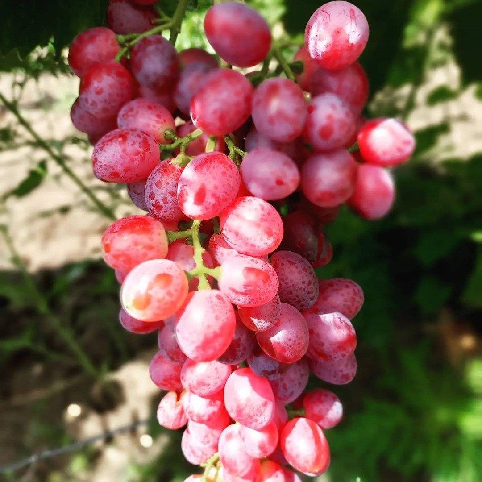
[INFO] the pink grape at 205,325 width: 20mm
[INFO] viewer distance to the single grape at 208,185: 234mm
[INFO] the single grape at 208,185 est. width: 20mm
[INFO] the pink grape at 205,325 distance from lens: 232mm
